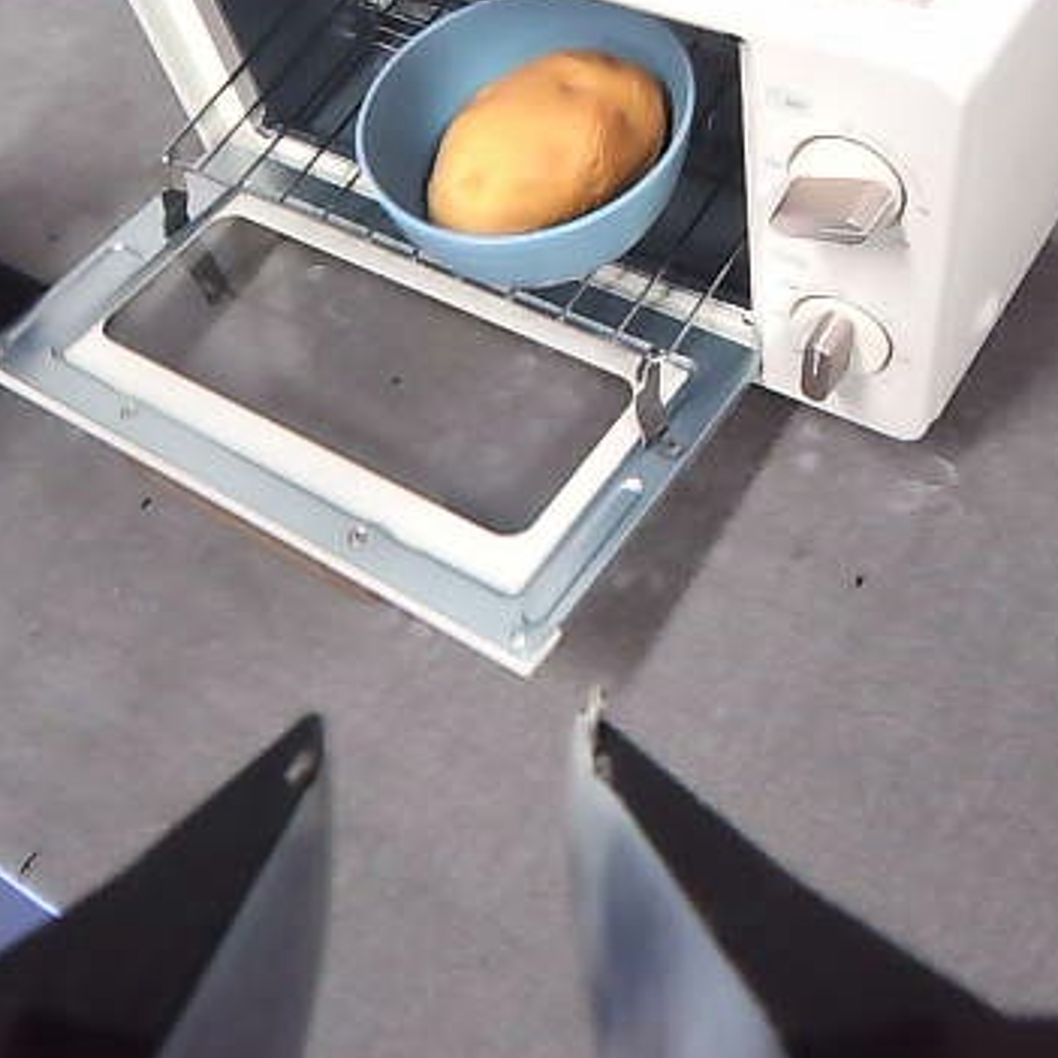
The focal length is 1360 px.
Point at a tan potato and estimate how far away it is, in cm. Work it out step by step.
Pixel: (547, 137)
Endpoints: (425, 203), (662, 85)
Size in the image = √((662 − 425)² + (203 − 85)²) = 265 px
Physical size ≈ 9.2 cm
Distance = focal length × physical size / size in the image = 1360 × 9.2 / 265 = 47.2 cm
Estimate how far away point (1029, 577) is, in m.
0.495
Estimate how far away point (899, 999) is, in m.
0.081
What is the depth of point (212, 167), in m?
0.671
